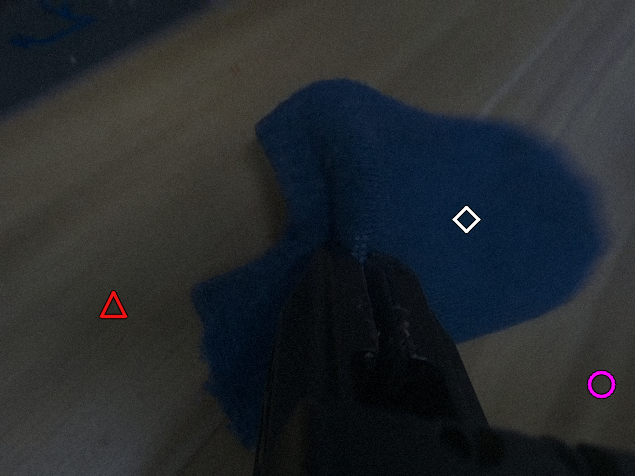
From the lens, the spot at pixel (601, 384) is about 155mm away.
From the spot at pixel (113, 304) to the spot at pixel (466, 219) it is 119mm.
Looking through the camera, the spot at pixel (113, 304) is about 129mm away.
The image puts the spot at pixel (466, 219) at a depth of 124mm.
